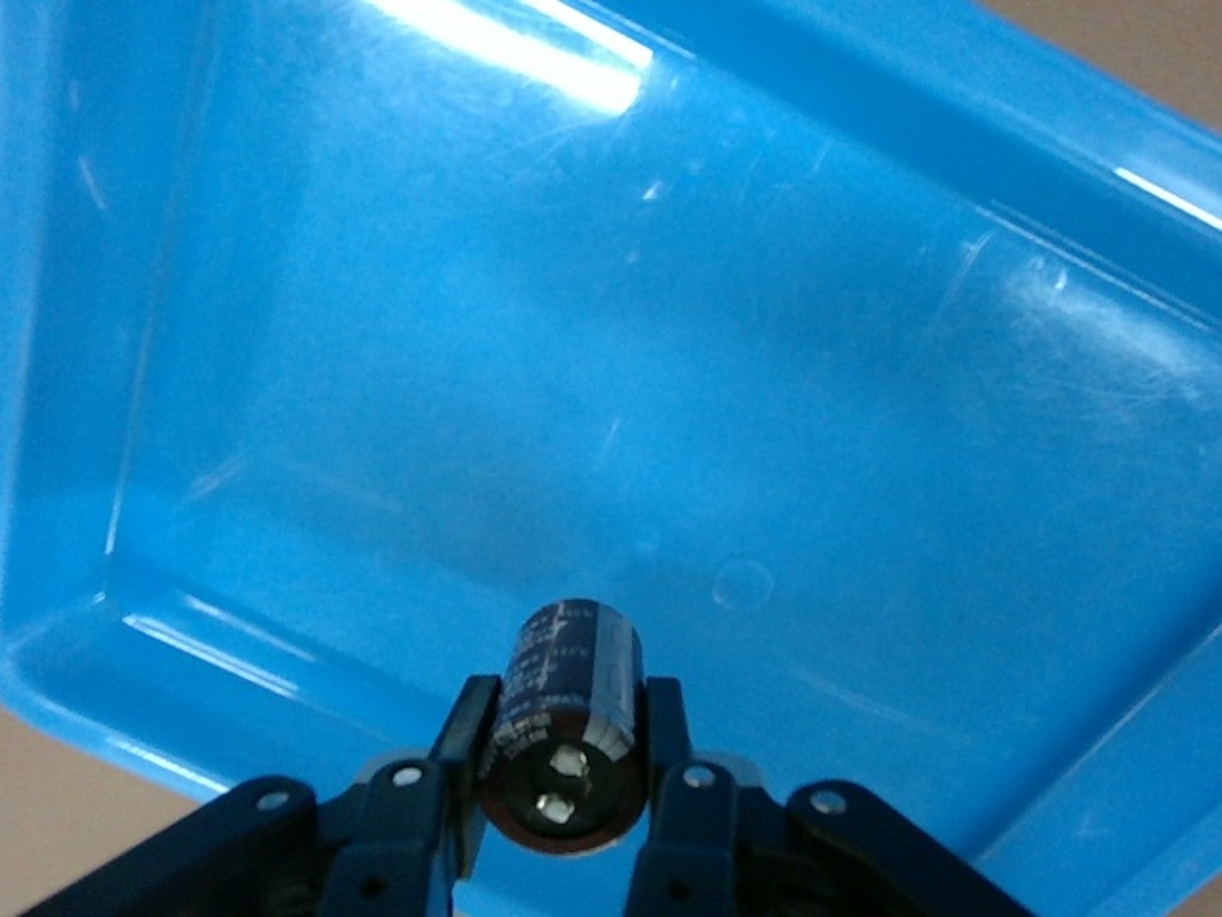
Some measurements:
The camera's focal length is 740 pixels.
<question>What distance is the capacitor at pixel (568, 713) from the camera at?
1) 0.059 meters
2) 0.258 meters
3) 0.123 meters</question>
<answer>3) 0.123 meters</answer>
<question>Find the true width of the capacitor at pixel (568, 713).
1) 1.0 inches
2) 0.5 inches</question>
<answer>1) 1.0 inches</answer>
